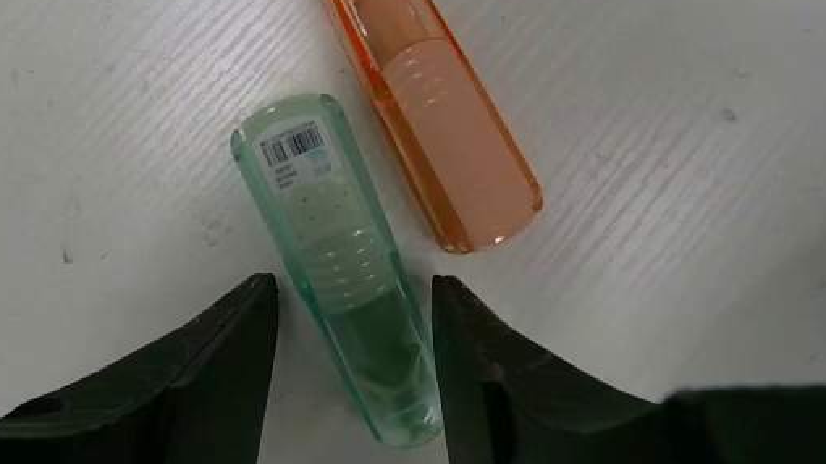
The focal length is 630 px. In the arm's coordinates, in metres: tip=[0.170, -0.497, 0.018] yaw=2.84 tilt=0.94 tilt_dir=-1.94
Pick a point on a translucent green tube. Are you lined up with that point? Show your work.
Translucent green tube: at (296, 152)
Going straight down, the gripper lands at: (349, 288)
Gap right in the image ≈ -0.011 m
Gap up in the image ≈ 0.030 m
Image right, in the arm's axes = (cos(yaw), sin(yaw)) = (cos(2.84), sin(2.84)) = (-0.955, 0.297)
Image up, in the arm's axes = (-sin(yaw), cos(yaw)) = (-0.297, -0.955)
Move = gap right × image right + gap up × image up = -0.011 × (-0.955, 0.297) + 0.030 × (-0.297, -0.955) = (0.002, -0.032) m
Target = tip + move = (0.170, -0.497) + (0.002, -0.032) = (0.172, -0.529) m
Length of the move = √(0.002² + (-0.032)²) = 0.032 m
Lined up (within 0.02 m)? 0.032 ≥ 0.02, so no
